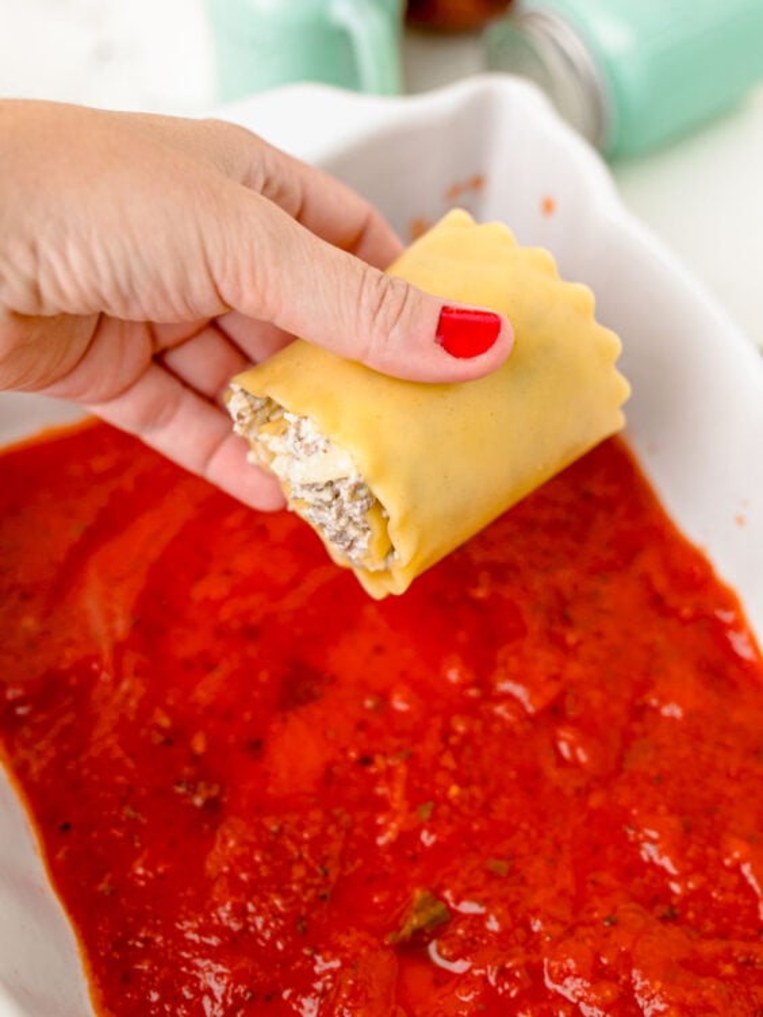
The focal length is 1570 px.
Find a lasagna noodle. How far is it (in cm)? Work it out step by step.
Pixel: (437, 433)
Edge pixels: (294, 509), (591, 309)
Span in pixels = sqrt((591 - 294)^2 + (509 - 309)^2) = 358 px
True span ≈ 6.7 cm
Depth = focal length * true span / span in pixels = 1570 * 6.7 / 358 = 29.4 cm
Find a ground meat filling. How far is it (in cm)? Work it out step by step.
Pixel: (310, 474)
Edge pixels: (234, 384), (387, 565)
Span in pixels = sqrt((387 - 234)^2 + (565 - 384)^2) = 237 px
True span ≈ 4.3 cm
Depth = focal length * true span / span in pixels = 1570 * 4.3 / 237 = 28.5 cm
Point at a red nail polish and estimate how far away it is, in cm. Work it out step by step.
Pixel: (467, 332)
Edge pixels: (436, 333), (499, 329)
Span in pixels = sqrt((499 - 436)^2 + (333 - 329)^2) = 63 px
True span ≈ 1.1 cm
Depth = focal length * true span / span in pixels = 1570 * 1.1 / 63 = 27.4 cm
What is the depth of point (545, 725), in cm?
31.4
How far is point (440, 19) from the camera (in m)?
0.42
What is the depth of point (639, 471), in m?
0.35
